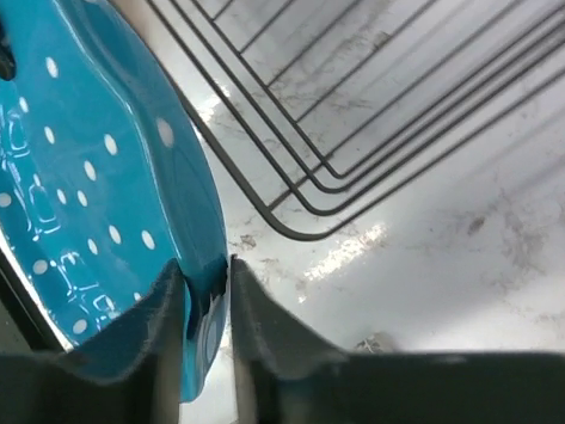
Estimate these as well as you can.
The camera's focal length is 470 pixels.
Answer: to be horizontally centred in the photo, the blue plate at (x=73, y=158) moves right.
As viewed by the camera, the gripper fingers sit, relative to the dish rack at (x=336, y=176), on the left.
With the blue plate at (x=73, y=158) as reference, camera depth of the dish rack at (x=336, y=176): farther.
